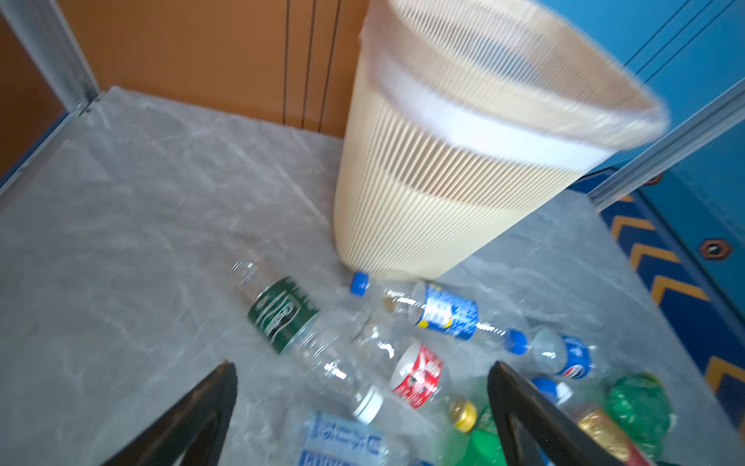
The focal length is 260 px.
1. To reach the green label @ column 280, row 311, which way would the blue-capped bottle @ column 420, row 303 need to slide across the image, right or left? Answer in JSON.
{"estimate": "left"}
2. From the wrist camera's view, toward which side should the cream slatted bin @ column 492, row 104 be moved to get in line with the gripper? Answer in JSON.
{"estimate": "left"}
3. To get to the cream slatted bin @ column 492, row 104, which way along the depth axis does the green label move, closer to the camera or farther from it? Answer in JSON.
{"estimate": "closer"}
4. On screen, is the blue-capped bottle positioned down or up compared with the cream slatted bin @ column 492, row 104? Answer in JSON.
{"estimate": "down"}
